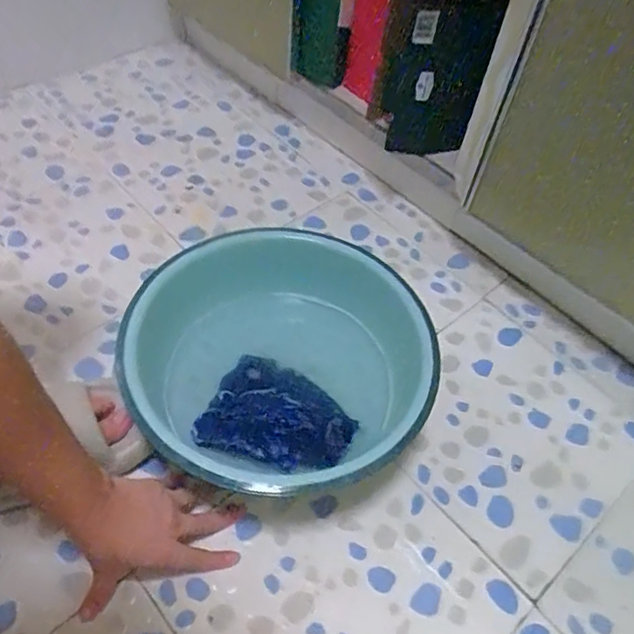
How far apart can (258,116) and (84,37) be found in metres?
0.438

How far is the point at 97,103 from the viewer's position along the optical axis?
1021 mm

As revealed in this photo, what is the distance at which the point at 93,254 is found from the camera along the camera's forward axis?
0.826m

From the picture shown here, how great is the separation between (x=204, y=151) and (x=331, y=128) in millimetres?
221

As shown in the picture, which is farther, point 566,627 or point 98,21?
point 98,21

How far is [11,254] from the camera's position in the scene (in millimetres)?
806

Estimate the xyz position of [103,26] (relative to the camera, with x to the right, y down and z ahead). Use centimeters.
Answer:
(-42.7, -58.0, 112.1)

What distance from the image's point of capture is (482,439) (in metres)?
0.697

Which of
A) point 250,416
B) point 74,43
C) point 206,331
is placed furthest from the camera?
point 74,43

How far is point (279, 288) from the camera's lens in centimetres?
73.0

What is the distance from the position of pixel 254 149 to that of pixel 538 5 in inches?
21.71

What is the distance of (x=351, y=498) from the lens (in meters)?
0.631

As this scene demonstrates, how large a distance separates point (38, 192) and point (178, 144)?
23.8 centimetres

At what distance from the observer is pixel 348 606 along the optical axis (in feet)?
1.859

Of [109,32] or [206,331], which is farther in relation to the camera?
[109,32]

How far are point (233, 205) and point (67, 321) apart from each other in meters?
0.306

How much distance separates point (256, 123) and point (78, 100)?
337 millimetres

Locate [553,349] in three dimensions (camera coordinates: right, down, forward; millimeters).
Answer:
(328, 46, 784)

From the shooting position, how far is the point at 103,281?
0.793 meters

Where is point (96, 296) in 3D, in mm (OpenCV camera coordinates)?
(-306, -28, 776)

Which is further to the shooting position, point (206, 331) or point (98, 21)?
point (98, 21)

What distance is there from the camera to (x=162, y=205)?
881 mm

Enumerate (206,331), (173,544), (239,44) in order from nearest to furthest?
(173,544), (206,331), (239,44)
